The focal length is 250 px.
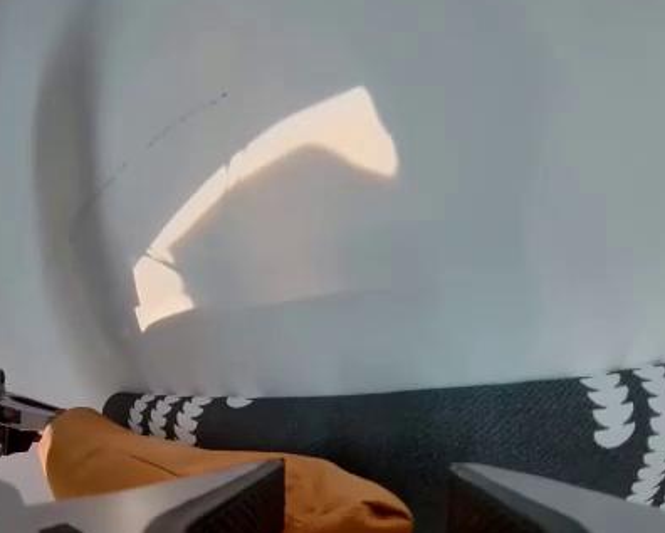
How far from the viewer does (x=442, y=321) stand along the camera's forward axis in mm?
164

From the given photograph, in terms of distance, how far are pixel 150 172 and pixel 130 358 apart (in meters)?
0.25

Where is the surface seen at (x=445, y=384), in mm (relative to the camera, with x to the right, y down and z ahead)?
(90, 90, 171)

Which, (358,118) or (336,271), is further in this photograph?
(336,271)

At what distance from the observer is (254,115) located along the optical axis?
161mm

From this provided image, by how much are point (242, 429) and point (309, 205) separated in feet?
0.65

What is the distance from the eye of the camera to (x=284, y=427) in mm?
182

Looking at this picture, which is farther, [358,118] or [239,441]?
[239,441]

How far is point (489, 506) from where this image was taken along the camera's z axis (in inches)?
1.85

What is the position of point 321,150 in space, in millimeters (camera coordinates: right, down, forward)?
(-7, -71, 157)

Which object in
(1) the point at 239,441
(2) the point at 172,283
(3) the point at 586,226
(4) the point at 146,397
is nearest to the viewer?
(3) the point at 586,226

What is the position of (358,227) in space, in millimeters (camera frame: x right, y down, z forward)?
(16, -25, 164)

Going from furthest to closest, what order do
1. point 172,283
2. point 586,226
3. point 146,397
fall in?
point 146,397 > point 172,283 > point 586,226

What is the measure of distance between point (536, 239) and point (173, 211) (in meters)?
0.26

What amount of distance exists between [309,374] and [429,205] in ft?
0.54

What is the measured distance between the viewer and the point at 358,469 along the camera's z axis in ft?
0.46

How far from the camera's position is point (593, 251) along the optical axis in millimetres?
121

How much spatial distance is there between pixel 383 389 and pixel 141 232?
258mm

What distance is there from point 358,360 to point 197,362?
18.0cm

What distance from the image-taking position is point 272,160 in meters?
0.17

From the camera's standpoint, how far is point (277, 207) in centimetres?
17.4

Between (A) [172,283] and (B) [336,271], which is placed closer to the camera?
(B) [336,271]

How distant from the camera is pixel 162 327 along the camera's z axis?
9.65 inches
